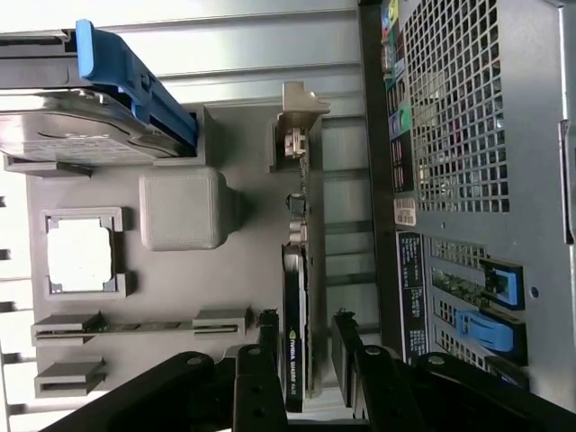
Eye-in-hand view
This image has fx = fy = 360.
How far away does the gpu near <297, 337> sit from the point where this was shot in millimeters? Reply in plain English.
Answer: Approximately 190 millimeters.
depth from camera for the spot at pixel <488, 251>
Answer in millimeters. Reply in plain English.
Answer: The depth is 143 millimeters.
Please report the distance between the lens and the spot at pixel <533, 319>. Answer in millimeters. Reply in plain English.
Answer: Somewhere near 119 millimeters.
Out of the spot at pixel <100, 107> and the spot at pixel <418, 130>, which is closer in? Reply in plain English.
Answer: The spot at pixel <100, 107> is nearer the lens.
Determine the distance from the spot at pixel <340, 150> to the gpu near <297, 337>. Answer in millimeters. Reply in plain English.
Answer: Looks like 143 millimeters.
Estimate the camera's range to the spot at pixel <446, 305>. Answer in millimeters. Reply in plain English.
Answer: About 227 millimeters from the camera.
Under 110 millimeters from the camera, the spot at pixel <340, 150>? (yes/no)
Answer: no
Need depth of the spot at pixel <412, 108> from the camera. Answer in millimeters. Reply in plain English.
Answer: Depth: 208 millimeters.
